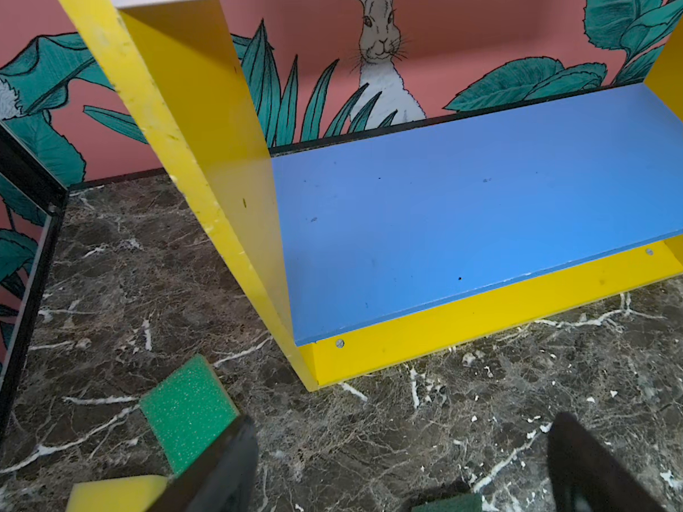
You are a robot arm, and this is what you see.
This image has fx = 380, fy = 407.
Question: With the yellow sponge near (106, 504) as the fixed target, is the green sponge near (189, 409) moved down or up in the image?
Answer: Down.

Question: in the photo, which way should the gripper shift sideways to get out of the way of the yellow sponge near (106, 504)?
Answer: Right.

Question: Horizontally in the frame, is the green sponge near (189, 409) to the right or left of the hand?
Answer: Left.

